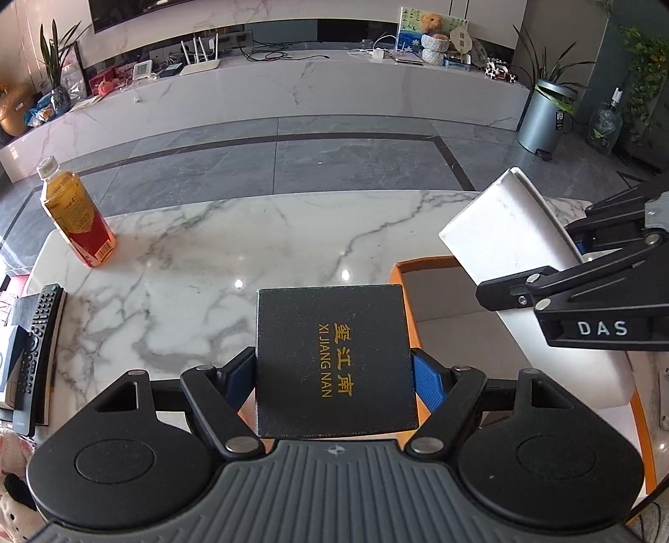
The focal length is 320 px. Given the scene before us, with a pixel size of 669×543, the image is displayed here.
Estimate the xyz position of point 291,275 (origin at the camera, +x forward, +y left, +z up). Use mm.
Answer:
(379, 52, -5)

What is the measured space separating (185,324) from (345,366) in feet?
0.89

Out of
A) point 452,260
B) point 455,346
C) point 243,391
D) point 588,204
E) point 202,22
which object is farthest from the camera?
point 202,22

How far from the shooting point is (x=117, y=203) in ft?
3.51

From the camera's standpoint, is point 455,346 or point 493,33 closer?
point 455,346

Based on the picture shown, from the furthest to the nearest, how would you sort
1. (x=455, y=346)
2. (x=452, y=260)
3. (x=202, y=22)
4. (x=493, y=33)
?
(x=493, y=33), (x=202, y=22), (x=455, y=346), (x=452, y=260)

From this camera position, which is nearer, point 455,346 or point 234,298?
point 455,346

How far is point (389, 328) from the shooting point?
138 mm

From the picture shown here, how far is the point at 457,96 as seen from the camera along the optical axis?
1406 mm

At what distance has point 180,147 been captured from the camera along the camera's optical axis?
129.1cm

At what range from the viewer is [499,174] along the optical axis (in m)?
1.26

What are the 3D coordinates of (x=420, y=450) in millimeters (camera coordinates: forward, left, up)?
(57, -18, -38)

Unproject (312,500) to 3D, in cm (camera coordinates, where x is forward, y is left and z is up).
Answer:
(4.4, 0.4, -4.0)

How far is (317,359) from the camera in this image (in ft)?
0.43

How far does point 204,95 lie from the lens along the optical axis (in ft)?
4.18

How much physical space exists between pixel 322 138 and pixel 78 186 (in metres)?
1.16

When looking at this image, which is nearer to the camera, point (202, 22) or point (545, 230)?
point (545, 230)

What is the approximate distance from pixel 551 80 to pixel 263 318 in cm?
207.1

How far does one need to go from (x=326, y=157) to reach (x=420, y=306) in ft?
3.47

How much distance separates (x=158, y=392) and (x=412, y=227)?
40.4 cm

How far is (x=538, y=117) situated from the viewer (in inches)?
50.32

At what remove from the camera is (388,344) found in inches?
5.30
